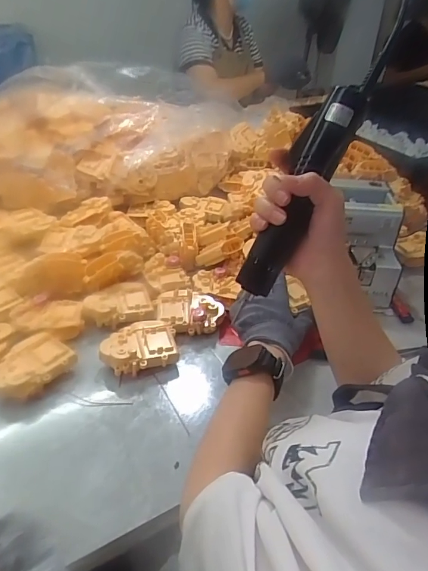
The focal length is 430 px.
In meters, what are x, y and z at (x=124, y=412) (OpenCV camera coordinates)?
(-0.106, 0.151, 0.508)

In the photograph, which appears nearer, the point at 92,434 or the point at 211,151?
the point at 92,434

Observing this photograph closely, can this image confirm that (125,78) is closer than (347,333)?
No

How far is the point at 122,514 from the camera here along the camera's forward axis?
1.363 ft

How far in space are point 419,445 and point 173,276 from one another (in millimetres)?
531

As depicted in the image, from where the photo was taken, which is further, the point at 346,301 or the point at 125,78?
the point at 125,78

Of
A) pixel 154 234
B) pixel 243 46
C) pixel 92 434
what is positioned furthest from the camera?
pixel 243 46

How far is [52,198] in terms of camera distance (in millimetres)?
852

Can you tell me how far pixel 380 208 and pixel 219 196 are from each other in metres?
0.39

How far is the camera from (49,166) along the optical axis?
2.710ft

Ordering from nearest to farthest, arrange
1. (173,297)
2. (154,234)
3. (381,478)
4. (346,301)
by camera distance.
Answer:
1. (381,478)
2. (346,301)
3. (173,297)
4. (154,234)

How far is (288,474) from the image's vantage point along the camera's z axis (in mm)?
274

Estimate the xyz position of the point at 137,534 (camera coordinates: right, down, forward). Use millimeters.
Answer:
(-74, 240, 411)

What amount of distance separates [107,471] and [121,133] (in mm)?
635

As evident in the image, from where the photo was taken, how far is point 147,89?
923mm

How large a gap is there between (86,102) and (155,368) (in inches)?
23.99

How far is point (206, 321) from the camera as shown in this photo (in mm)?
607

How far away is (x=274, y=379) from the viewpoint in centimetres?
44.9

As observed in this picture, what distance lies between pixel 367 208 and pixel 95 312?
440mm

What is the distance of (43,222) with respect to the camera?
0.74m

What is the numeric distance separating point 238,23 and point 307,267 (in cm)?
163.5

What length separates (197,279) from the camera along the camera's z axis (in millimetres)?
680

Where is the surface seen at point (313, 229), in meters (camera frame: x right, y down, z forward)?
(0.088, -0.050, 0.378)
